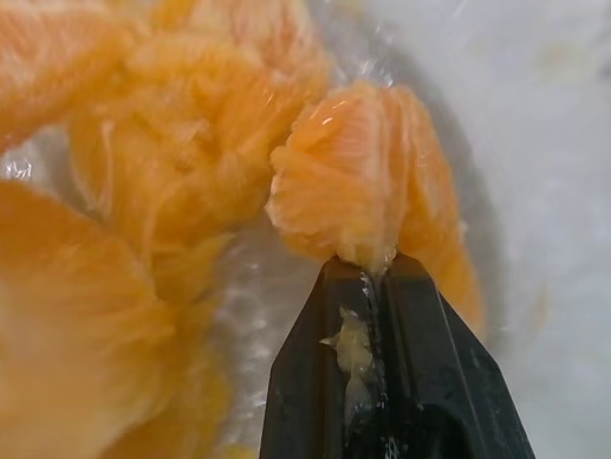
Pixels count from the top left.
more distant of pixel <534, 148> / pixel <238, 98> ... Pixel <534, 148>
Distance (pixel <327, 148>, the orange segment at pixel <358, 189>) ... 1.2 cm
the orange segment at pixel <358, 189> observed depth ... 9.1 cm
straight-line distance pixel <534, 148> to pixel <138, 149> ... 10.9 cm
